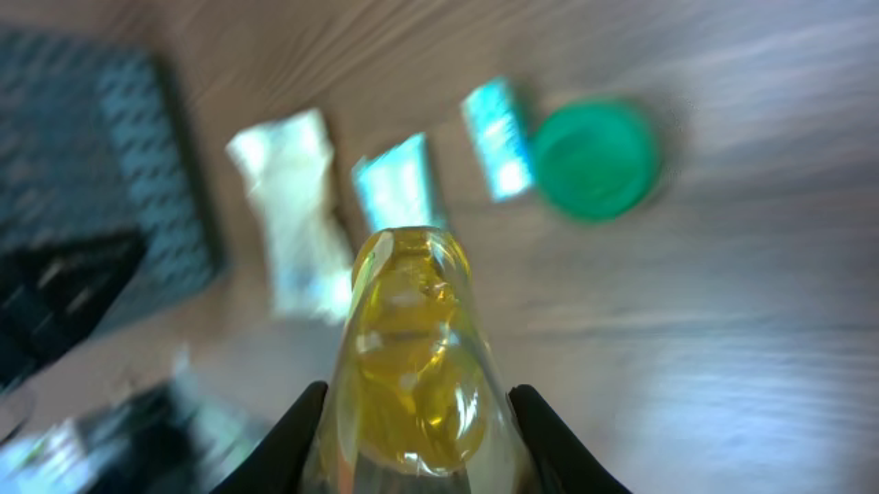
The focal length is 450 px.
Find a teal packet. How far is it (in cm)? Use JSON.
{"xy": [492, 121], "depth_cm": 29.8}
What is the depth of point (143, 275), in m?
0.587
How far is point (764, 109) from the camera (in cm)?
24.8
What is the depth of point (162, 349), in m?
0.927
